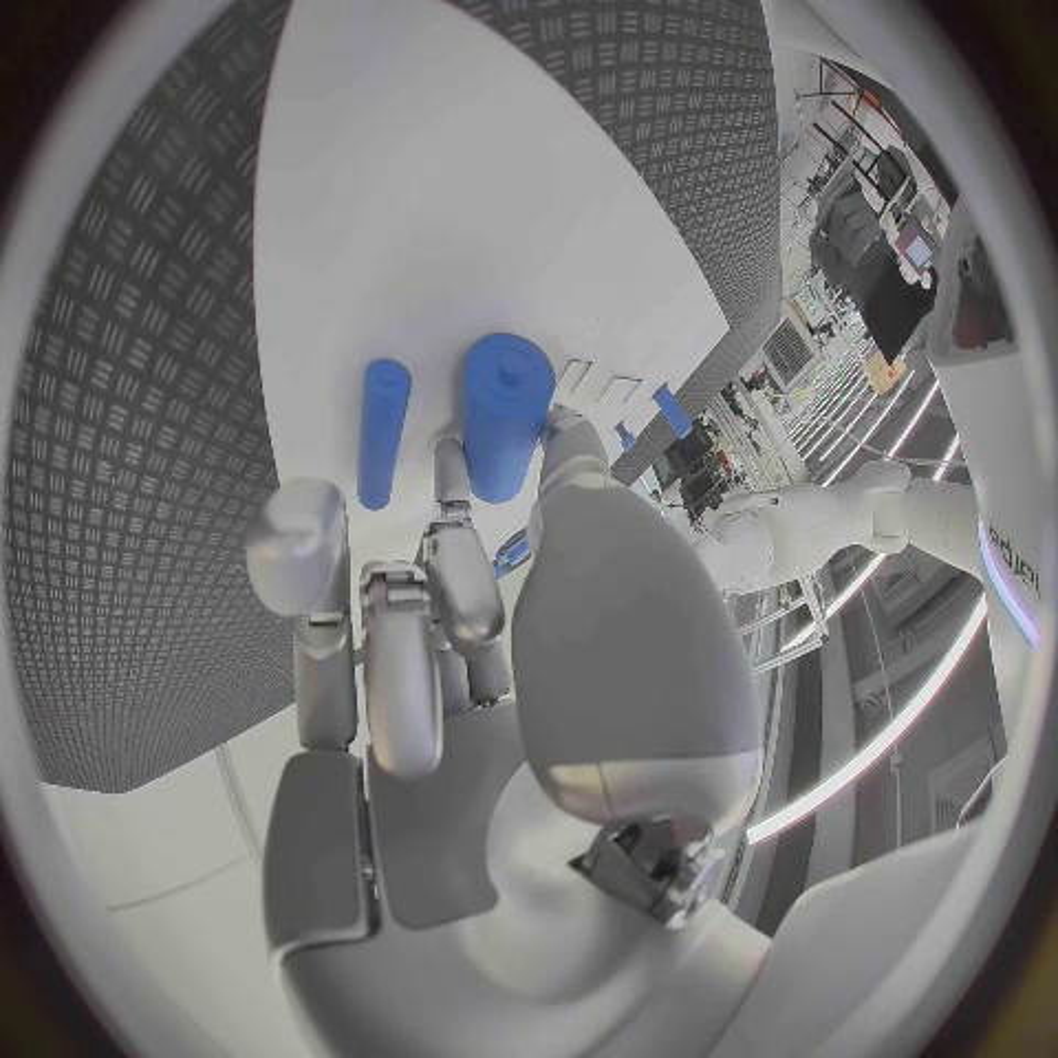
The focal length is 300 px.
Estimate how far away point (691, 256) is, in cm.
12.7
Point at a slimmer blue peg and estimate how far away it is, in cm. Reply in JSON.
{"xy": [382, 430], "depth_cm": 8.4}
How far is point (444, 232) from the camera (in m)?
0.062
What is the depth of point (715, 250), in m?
0.134
